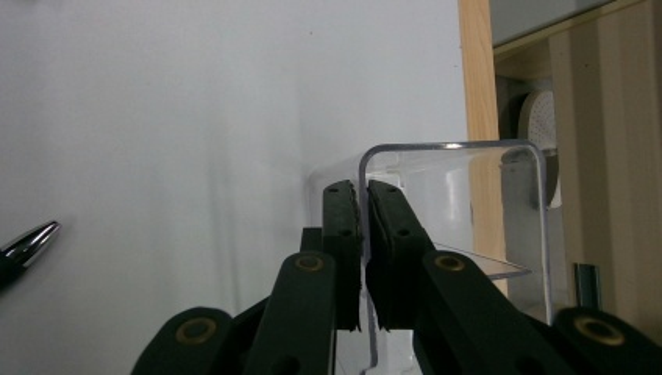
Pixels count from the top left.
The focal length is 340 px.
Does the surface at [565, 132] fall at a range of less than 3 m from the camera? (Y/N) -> Y
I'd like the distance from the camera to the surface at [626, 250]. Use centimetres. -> approx. 102.7 cm
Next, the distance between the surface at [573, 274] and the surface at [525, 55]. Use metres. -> approx. 0.834 m
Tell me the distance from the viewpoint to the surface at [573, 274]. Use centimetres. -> approx. 114.6 cm
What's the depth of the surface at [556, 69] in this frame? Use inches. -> approx. 44.7 in
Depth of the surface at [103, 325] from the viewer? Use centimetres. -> approx. 13.3 cm
